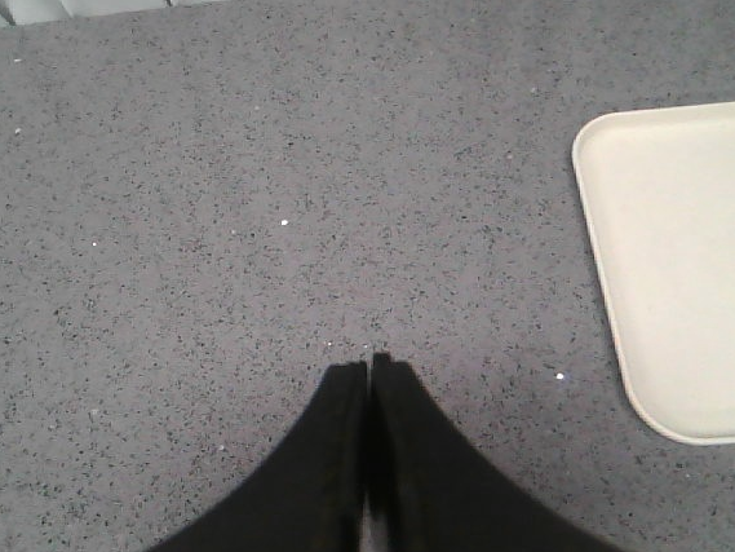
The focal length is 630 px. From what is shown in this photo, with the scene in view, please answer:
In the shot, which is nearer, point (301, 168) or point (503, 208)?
point (503, 208)

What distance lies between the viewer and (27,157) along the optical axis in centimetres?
48.3

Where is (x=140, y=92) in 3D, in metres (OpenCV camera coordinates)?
(-0.180, -0.146, 0.502)

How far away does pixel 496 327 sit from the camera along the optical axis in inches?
15.22

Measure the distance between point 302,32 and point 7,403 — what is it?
345 millimetres

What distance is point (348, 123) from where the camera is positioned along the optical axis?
0.468 metres

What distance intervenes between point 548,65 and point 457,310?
0.696ft

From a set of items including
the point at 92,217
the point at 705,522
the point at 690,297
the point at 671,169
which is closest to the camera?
the point at 705,522

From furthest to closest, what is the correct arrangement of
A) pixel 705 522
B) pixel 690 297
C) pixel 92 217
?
pixel 92 217 > pixel 690 297 > pixel 705 522

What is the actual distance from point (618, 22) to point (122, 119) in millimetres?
390

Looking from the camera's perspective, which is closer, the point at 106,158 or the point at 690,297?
the point at 690,297

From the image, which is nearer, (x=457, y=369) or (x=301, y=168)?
(x=457, y=369)

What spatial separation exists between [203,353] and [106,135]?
0.204 meters

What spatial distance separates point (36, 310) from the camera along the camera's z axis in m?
0.422

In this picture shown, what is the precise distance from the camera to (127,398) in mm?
389

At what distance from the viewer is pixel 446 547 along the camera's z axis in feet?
0.213

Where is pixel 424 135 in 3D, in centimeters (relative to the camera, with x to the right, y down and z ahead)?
(4.1, -10.2, 45.7)

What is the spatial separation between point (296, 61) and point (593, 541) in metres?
0.484

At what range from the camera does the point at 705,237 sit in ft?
1.302

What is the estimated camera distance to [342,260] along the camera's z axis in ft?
1.370

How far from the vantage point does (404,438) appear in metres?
0.091

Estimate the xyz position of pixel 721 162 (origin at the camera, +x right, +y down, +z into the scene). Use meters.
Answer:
(0.233, -0.075, 0.418)

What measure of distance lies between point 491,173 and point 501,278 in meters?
0.080
